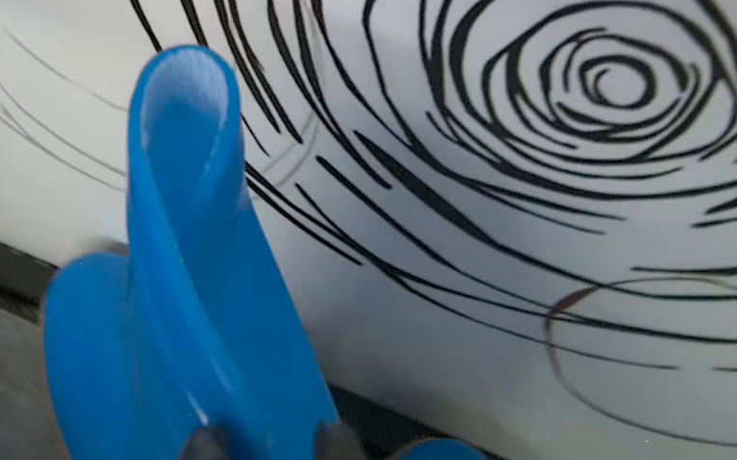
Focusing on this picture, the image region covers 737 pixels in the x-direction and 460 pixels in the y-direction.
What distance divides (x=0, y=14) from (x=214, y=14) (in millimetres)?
107

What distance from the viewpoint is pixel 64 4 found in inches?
9.05

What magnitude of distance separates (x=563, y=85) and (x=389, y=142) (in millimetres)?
67

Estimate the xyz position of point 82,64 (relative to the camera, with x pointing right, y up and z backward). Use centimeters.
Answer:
(-12.4, 6.6, -25.4)

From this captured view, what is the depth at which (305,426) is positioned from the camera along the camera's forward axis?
0.14 meters

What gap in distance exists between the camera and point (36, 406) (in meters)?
0.34

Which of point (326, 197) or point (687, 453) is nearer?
point (326, 197)

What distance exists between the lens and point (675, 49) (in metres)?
0.18

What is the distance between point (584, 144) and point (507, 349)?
0.13 m

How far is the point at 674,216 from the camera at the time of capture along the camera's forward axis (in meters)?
0.24

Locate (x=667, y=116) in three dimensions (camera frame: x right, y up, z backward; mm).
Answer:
(87, 33, -204)

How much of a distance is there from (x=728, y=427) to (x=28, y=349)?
34.1 centimetres

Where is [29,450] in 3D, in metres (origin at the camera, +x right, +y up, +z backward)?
(-0.174, -0.103, -0.328)

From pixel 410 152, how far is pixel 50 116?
177 millimetres

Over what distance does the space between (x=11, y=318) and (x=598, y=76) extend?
1.065 feet

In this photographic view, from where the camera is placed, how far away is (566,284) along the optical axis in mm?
281

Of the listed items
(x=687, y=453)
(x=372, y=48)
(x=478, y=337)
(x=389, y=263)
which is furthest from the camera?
(x=687, y=453)

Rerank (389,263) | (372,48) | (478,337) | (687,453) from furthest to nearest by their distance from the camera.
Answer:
1. (687,453)
2. (478,337)
3. (389,263)
4. (372,48)

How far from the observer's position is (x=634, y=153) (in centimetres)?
21.9

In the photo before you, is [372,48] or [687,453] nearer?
[372,48]

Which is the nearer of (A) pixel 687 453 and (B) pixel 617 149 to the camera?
(B) pixel 617 149

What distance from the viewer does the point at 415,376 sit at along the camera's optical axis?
0.37m

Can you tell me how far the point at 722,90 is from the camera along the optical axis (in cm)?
19.2
